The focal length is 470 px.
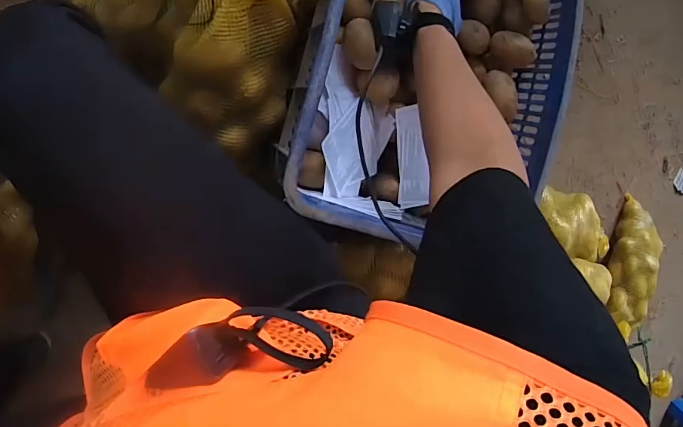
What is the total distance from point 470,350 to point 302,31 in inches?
19.57

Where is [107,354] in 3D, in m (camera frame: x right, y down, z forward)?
(-0.195, 0.125, 0.351)

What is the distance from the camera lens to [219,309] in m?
0.338

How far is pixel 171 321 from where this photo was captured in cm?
33.6

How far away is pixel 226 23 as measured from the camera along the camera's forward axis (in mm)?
485

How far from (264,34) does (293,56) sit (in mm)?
47

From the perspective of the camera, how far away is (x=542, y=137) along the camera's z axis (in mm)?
602

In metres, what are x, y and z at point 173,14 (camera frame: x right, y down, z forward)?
(-0.207, -0.265, 0.544)

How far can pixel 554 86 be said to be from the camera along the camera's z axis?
0.587m

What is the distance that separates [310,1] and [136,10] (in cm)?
23.3

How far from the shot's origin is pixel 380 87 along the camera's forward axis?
0.633 meters

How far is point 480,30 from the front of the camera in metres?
0.631

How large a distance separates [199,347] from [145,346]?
2.12 inches

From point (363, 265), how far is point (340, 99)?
0.276 metres

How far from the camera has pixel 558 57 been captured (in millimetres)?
583

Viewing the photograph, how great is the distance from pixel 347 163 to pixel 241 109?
0.499ft

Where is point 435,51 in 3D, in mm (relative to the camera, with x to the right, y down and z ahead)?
(106, -163, 458)

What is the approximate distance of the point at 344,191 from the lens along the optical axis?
0.603 meters
